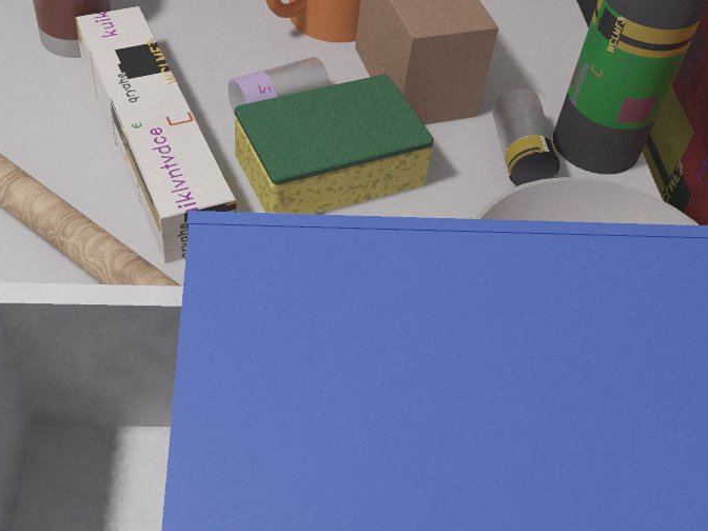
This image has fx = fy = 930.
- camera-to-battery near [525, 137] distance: 0.59m
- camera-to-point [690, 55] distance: 1.28m
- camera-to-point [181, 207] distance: 0.51m
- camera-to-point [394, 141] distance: 0.56m
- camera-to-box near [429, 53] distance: 0.59m
